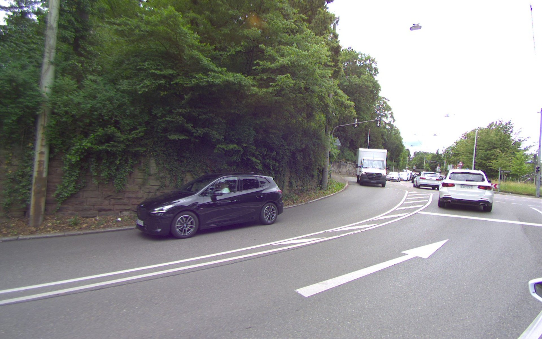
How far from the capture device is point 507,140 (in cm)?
4593

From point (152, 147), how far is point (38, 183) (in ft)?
10.1

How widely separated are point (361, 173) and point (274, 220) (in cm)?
1557

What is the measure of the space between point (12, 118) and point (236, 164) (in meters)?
6.85

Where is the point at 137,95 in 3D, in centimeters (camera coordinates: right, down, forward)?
(-415, -223, 850)

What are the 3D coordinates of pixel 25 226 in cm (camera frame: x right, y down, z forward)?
(-648, 137, 727)

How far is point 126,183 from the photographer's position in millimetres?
8819

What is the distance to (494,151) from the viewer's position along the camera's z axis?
44.3m

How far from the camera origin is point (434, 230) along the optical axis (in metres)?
7.26

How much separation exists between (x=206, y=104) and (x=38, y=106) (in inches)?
177

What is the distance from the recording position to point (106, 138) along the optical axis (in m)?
8.12

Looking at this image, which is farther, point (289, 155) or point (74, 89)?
point (289, 155)

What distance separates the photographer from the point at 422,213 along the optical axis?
996 cm

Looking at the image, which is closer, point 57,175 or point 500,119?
point 57,175

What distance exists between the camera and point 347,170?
47.0 meters

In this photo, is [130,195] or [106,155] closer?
[106,155]

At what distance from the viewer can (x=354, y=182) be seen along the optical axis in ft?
75.7

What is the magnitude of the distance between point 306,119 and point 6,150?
10.8 m

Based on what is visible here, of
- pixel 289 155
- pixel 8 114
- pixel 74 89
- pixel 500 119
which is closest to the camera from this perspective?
pixel 8 114

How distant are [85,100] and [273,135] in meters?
7.00

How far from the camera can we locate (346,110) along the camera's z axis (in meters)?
14.3

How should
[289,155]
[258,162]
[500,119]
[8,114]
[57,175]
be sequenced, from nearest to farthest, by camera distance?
[8,114], [57,175], [258,162], [289,155], [500,119]

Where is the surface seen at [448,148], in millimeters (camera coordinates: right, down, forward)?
(47927, -6138, 75892)
